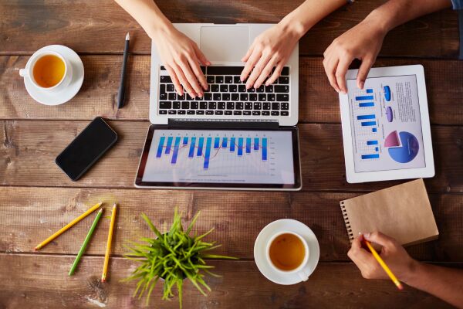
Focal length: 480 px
- Distance of the yellow pencil at column 109, row 245 from camera < 20in? Format: JSON
- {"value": false}
- At what distance from the camera does the kraft paper notebook cover at column 393, row 213 appear, in inches? Format: JSON
- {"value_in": 39.4}
- What's the depth of the laptop keyboard at column 227, row 96 in this frame, in inches? Format: JSON
- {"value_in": 41.6}
- Along the viewing direction, how far away is the laptop at column 223, row 121, in inches? Format: JSON
- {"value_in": 41.5}
- How far does the surface at column 261, row 130 lie from the point of view of this shot, in inches? Format: JSON
- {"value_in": 41.1}
- Along the viewing direction, how far away is the surface at column 32, row 221, in inches? Format: JSON
- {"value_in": 41.6}
- Q: distance between the yellow pencil at column 109, row 245 and the laptop at column 223, row 121, in inches? Format: JSON
- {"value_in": 14.2}
- From this vantage point, how far off is the surface at column 437, row 5, in inches? Format: JSON
- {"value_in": 41.6}
